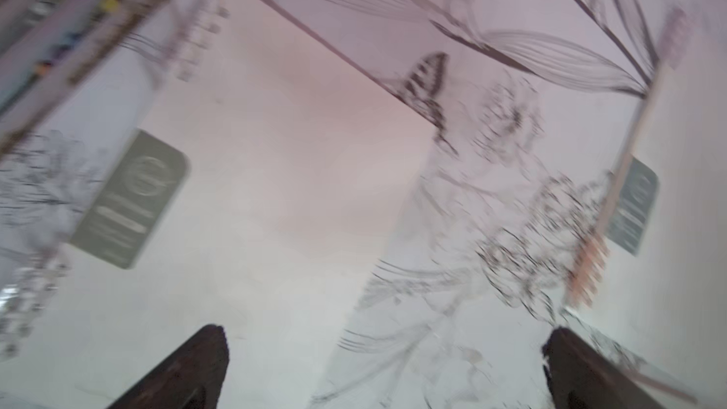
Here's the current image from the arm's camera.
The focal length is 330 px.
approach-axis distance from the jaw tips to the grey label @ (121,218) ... 7.1cm.
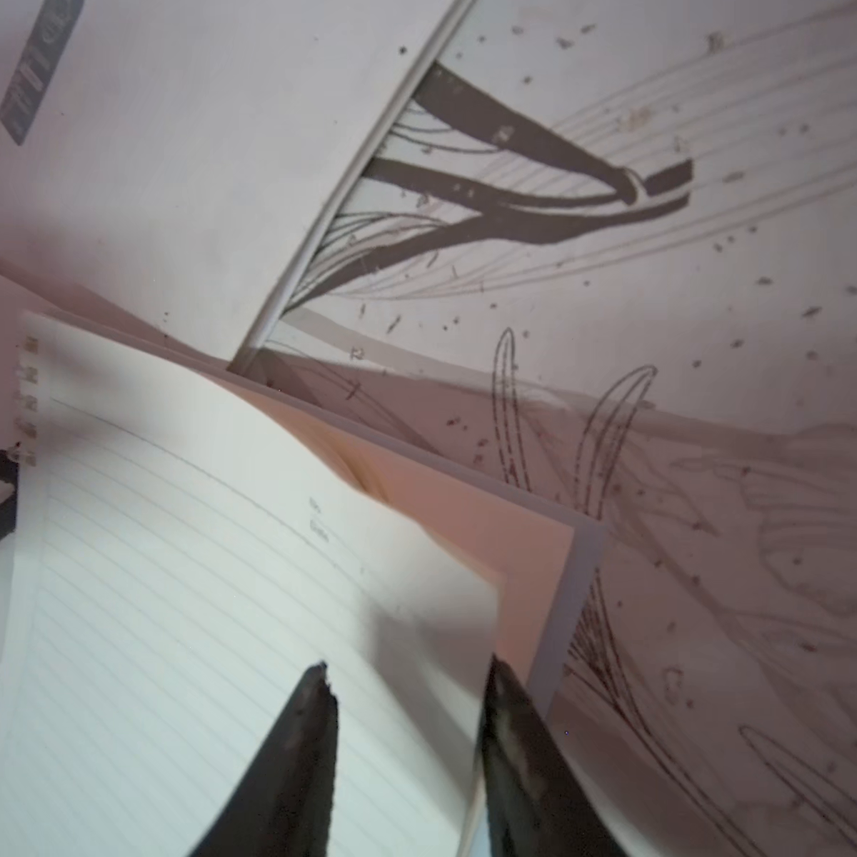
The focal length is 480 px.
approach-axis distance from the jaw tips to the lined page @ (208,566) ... 3.8cm.
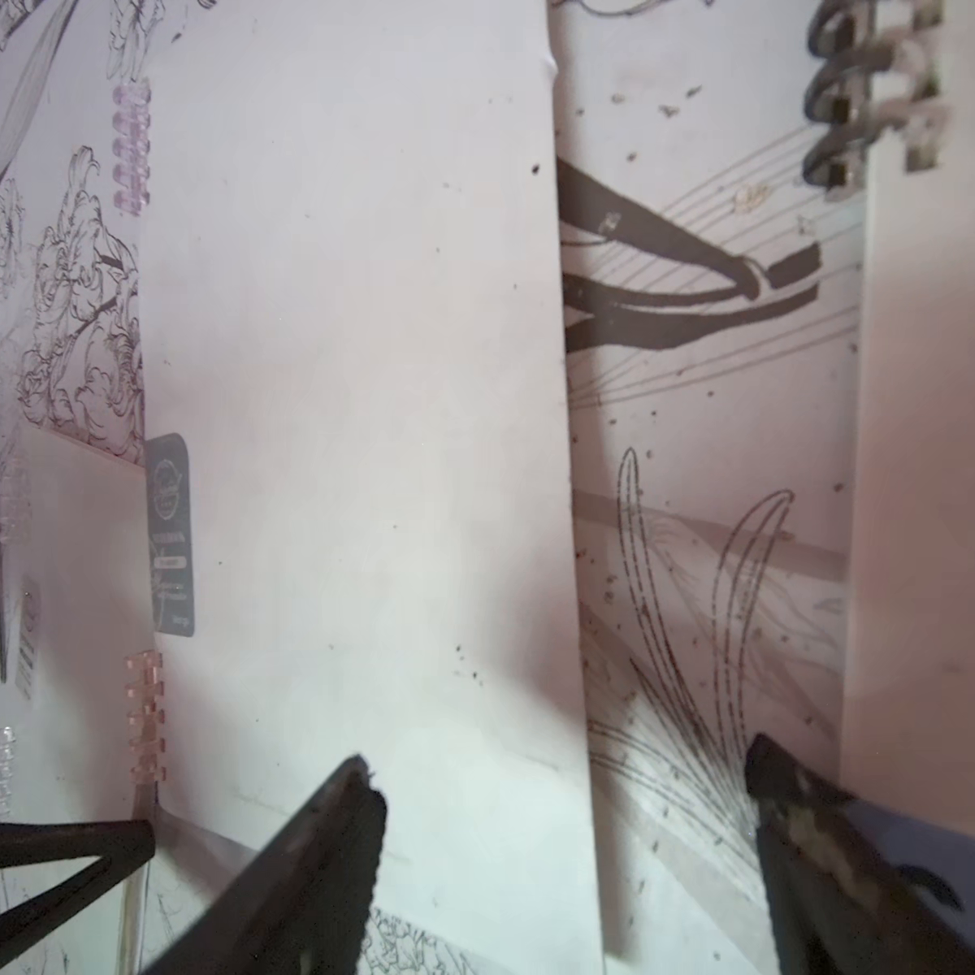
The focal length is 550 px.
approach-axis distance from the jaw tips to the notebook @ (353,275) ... 8.8cm.
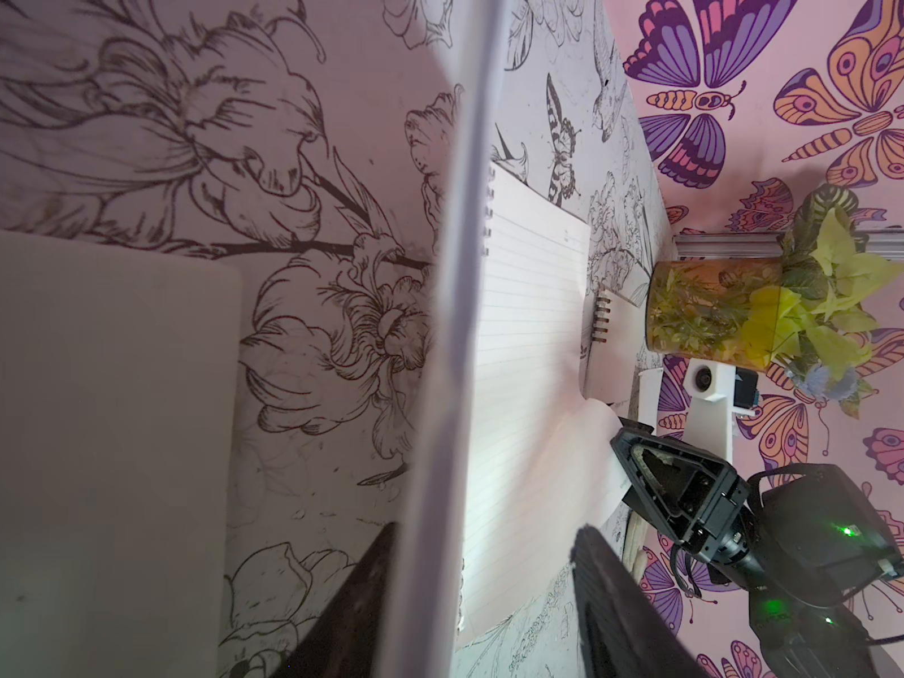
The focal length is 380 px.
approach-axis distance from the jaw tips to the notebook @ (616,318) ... 34.7cm.
